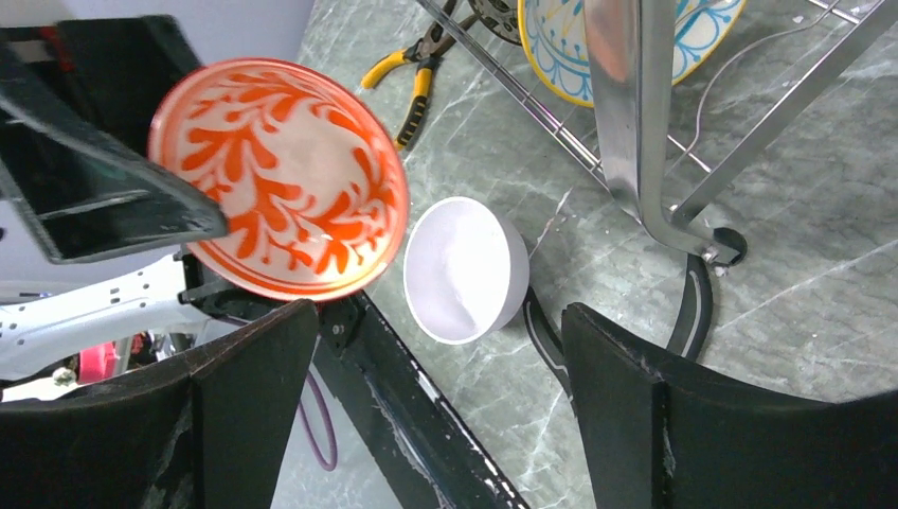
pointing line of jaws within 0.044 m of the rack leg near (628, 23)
No.
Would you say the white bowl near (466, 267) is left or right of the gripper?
Right.
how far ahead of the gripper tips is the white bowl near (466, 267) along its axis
Around 0.170 m.
